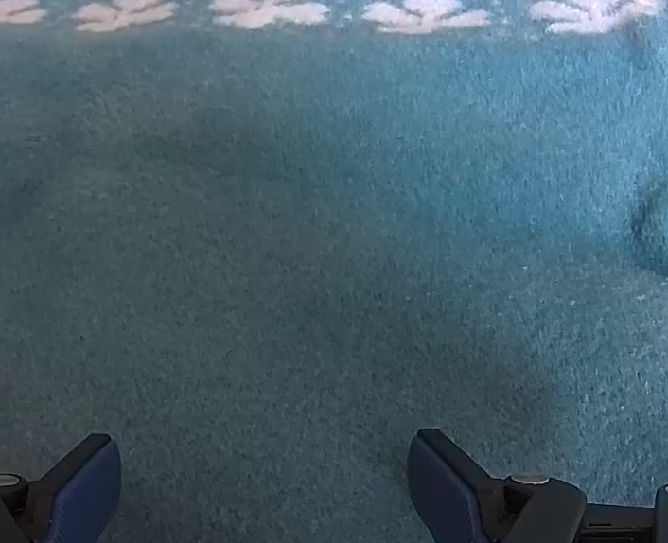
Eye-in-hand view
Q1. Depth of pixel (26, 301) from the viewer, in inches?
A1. Close to 7.7 in.

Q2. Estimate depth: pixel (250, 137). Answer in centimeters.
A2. The camera is 23.8 cm from pixel (250, 137).

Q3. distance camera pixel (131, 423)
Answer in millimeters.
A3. Looks like 169 mm.

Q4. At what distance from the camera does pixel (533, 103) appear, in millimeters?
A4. Its depth is about 243 mm.

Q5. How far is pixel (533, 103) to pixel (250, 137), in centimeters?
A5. That's roughly 10.2 cm.

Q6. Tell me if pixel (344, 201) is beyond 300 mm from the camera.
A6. No

